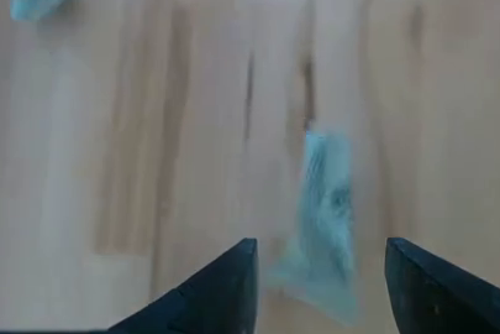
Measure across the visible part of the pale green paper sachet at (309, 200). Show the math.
Actual size: about 5.6 cm
Edge pixels: (308, 131), (313, 306)
Size in the image = sqrt((313 - 308)^2 + (306 - 131)^2) = 175 px
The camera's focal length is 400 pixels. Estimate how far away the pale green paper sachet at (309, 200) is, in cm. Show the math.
Distance = focal length * actual size / size in the image = 400 * 5.6 / 175 = 12.8 cm
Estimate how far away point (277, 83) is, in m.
0.14
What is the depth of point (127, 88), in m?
0.15
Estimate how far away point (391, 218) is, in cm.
12.9
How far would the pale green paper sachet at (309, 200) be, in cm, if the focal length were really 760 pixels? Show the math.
Distance = focal length * actual size / size in the image = 760 * 5.6 / 175 = 24.3 cm
